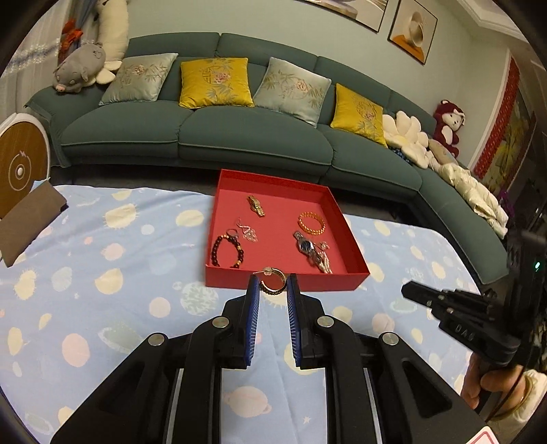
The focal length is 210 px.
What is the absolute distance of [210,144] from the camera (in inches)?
31.69

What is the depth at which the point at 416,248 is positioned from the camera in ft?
1.58

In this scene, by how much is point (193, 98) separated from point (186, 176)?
1.482 feet

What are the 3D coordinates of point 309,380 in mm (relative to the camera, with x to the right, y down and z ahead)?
(42, 186, 211)

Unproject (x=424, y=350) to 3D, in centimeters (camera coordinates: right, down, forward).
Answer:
(26.7, 21.6, 26.1)

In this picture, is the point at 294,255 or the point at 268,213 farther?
the point at 268,213

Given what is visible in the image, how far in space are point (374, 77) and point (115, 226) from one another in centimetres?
198.1

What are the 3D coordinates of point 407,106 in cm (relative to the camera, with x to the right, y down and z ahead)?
(120.5, -111.9, 140.7)

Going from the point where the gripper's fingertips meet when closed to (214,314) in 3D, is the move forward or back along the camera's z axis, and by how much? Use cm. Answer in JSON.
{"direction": "forward", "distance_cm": 12.0}

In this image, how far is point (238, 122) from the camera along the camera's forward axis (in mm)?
871

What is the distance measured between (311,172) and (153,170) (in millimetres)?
918

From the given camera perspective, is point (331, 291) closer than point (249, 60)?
Yes

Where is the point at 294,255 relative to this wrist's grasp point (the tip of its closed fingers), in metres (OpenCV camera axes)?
(0.033, 0.010, 0.230)

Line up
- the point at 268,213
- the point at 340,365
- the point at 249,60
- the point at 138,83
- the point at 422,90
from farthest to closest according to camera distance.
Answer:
the point at 422,90
the point at 249,60
the point at 138,83
the point at 268,213
the point at 340,365

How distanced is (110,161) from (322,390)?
3.798 feet

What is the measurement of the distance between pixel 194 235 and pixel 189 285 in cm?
9.6

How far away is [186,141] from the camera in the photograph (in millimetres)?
784

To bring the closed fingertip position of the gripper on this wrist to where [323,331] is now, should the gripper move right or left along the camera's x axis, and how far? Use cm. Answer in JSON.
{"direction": "right", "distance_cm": 1.9}

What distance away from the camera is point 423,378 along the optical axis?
0.04 m

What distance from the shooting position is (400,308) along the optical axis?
326 mm

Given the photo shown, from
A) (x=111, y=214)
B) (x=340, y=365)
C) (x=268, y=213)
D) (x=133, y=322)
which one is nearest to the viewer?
(x=340, y=365)

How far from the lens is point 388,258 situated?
1.384 ft

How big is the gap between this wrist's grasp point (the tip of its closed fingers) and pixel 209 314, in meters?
0.16

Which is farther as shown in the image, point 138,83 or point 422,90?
point 422,90

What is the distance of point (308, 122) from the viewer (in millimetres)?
1148

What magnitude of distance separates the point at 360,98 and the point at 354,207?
794mm

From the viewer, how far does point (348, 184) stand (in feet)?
3.53
